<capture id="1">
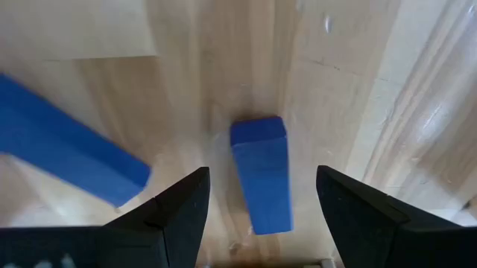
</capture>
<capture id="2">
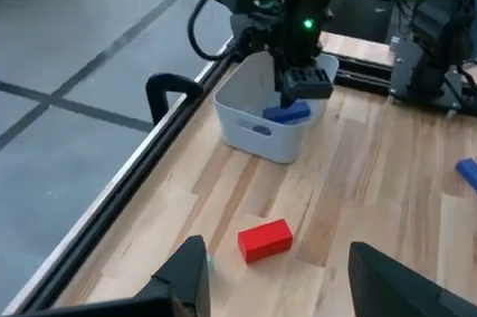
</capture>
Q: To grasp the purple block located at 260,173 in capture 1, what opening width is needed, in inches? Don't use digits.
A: one inch
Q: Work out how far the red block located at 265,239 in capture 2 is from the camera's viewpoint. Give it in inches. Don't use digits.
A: seventeen inches
